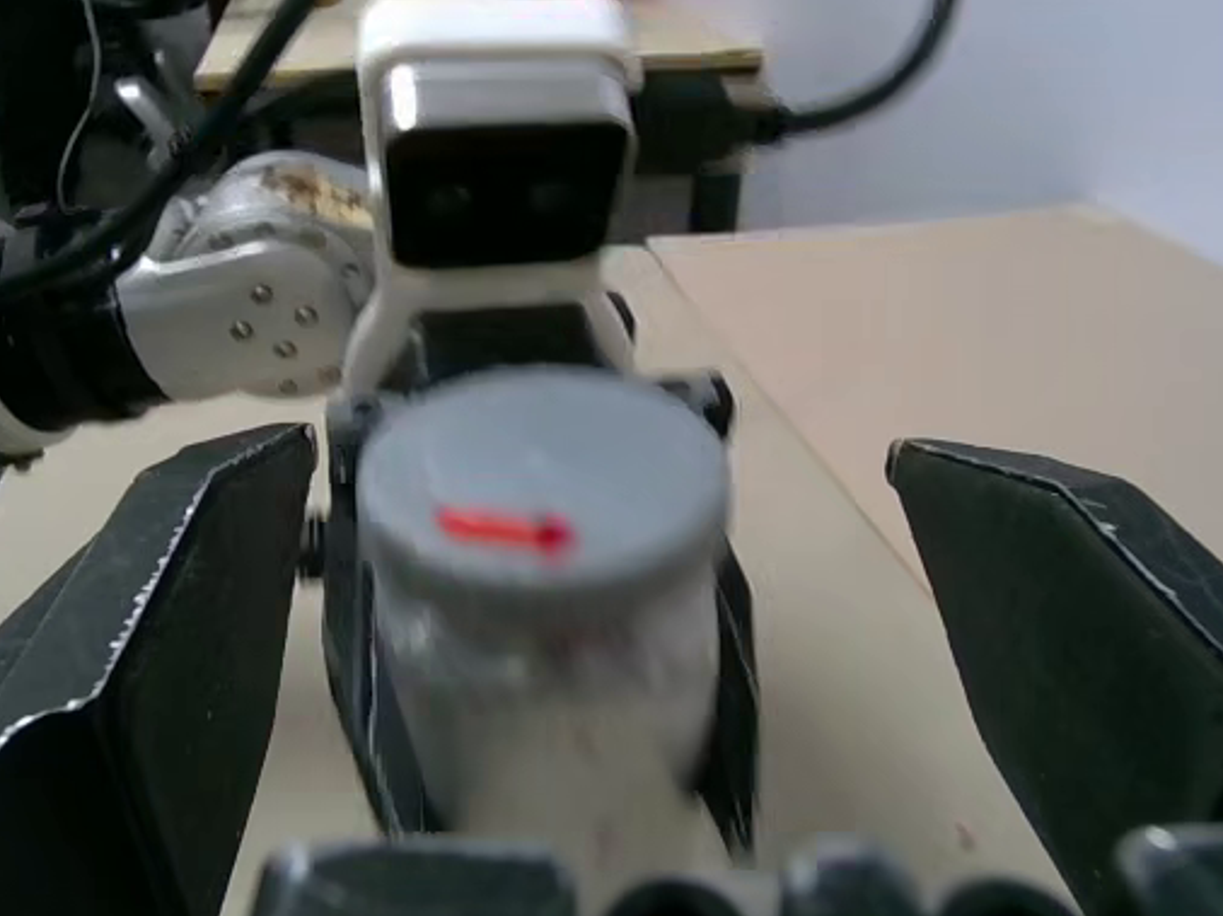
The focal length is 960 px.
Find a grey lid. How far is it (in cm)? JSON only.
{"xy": [586, 450], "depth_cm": 11.0}
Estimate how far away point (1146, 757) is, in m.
0.066
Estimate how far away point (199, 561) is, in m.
0.071
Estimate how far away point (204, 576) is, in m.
0.071
